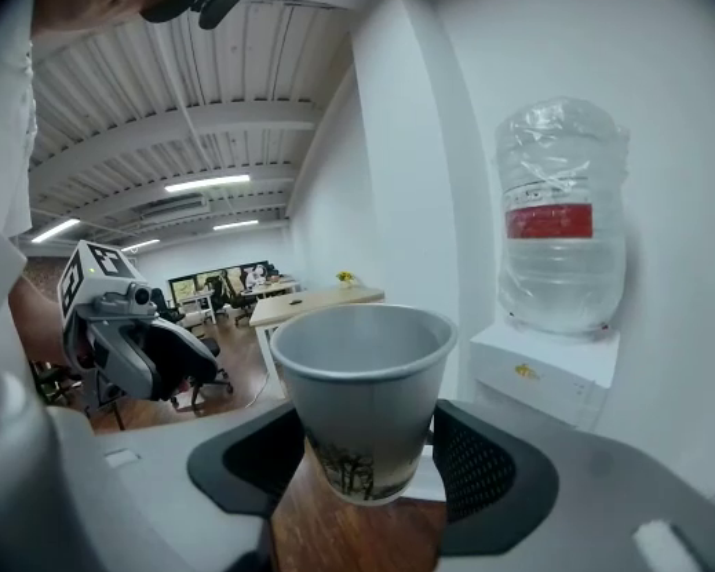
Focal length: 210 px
- extra camera distance pixel (192,400) compared to pixel (398,206): 21 inches
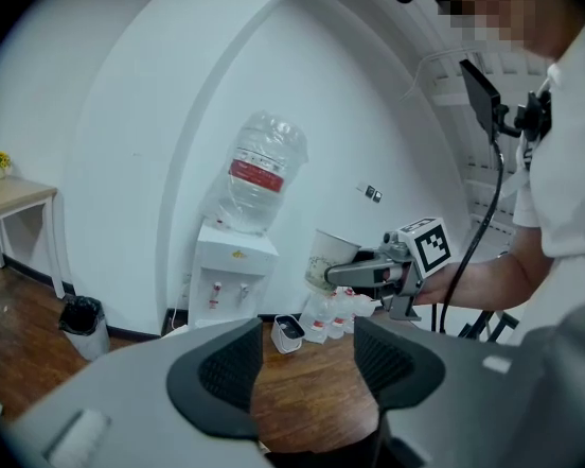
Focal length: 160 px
- extra camera distance pixel (390,125) compared to pixel (265,180): 25 inches
